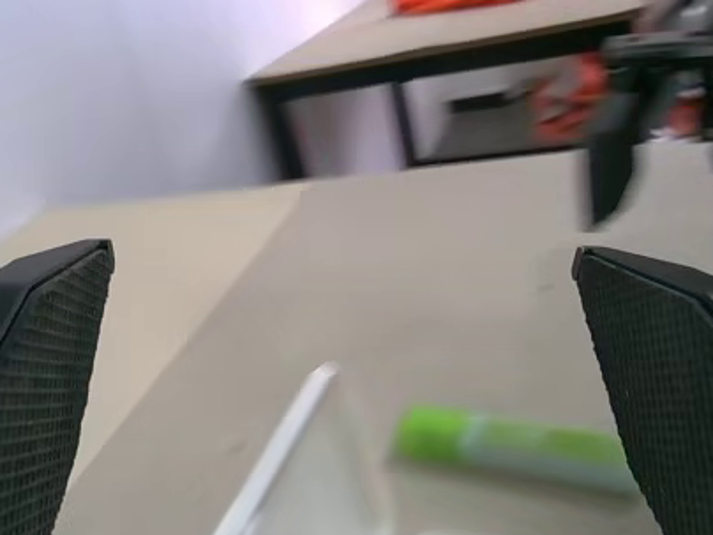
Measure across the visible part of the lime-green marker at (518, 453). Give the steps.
Physical size ≈ 2.6 cm
Opposite edges: (515, 472), (524, 420)
Size in pixels = √((524 − 515)² + (472 − 420)²) = 53 px
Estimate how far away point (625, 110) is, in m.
0.246
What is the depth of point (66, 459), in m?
0.083
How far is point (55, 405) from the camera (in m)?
0.080
